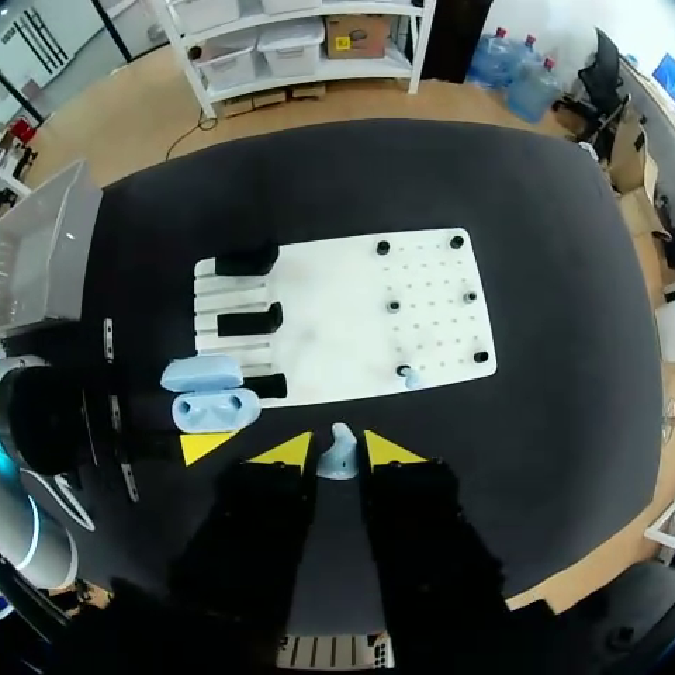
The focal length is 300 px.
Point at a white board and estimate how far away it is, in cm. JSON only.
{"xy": [341, 345], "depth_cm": 27.5}
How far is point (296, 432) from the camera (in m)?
0.268
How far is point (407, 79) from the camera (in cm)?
126.4
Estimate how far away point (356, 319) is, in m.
0.278
